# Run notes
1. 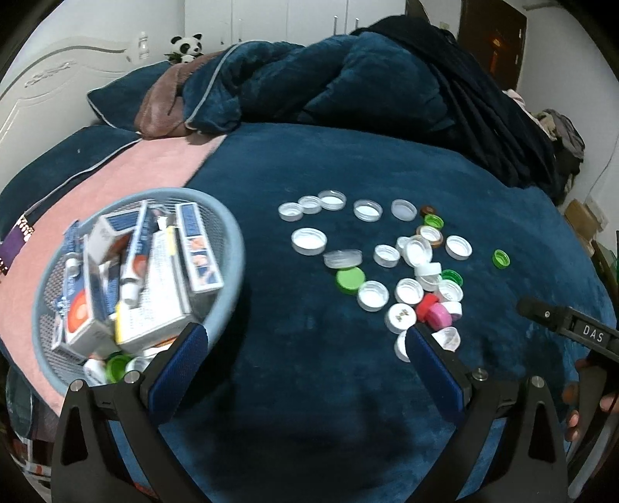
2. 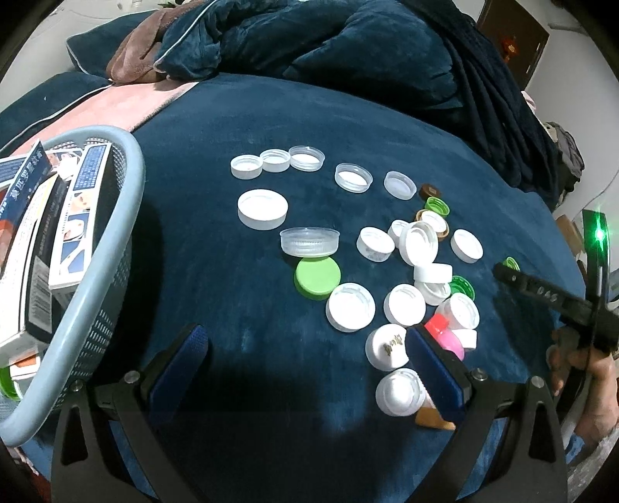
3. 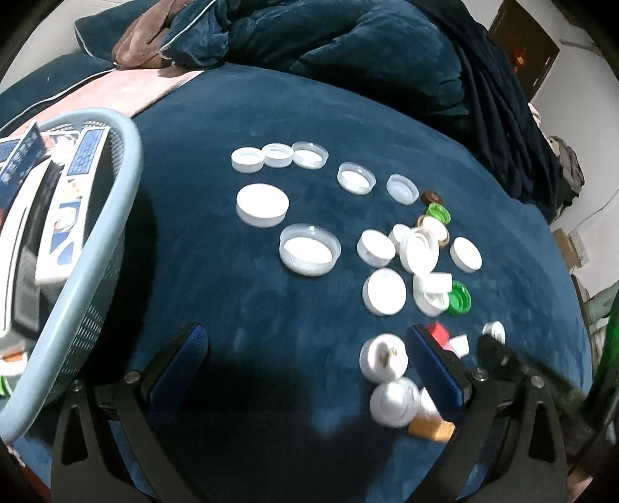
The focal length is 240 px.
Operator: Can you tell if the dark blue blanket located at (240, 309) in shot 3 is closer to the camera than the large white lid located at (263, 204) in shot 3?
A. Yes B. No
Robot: A.
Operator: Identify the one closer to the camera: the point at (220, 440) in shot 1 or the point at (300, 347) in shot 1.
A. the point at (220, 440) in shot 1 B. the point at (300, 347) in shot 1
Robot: A.
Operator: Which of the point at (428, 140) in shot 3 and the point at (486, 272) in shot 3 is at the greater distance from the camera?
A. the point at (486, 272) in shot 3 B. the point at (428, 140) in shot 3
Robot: B.
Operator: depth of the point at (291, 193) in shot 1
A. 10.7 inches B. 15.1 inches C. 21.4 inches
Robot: B.
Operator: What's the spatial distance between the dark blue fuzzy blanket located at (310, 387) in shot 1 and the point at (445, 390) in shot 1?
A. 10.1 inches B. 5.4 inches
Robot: B.
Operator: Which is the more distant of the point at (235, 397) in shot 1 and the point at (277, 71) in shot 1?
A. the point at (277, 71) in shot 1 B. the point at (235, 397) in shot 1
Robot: A.
